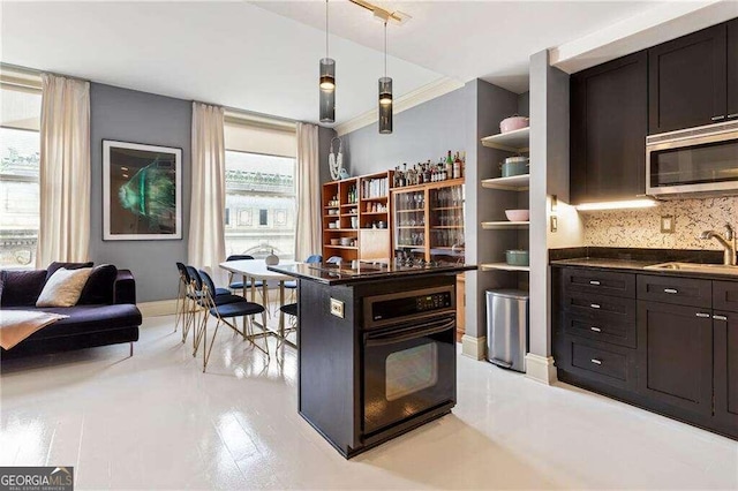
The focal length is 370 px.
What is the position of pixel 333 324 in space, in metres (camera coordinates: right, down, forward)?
(-0.19, 0.43, 2.03)

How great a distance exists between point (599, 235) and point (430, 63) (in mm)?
2125

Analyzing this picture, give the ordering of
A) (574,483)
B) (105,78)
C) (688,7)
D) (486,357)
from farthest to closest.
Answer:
(105,78), (486,357), (688,7), (574,483)

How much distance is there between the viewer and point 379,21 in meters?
2.56

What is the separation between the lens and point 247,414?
7.98 feet

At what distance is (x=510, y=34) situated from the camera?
2.73 meters

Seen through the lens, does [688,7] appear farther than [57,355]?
No

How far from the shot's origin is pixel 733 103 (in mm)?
2342

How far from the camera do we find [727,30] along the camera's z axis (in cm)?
237

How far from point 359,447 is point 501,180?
2543 mm

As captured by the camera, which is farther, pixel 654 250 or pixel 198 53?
pixel 198 53

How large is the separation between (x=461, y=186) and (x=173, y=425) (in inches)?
131

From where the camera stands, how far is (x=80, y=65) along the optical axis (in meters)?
4.19

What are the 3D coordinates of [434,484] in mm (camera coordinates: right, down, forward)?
(307, 1129, 1763)

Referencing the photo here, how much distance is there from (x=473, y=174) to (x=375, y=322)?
2168 mm

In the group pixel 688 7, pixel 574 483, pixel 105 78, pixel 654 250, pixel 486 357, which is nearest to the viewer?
pixel 574 483

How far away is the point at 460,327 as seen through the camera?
4008mm

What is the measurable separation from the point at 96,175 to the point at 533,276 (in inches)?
206

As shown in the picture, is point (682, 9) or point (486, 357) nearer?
point (682, 9)

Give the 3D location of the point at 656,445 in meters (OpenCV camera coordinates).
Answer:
(1.62, 1.12, 2.10)

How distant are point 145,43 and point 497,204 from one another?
12.5 feet

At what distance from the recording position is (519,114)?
3842mm

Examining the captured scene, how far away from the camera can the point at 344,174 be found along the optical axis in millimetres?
6047
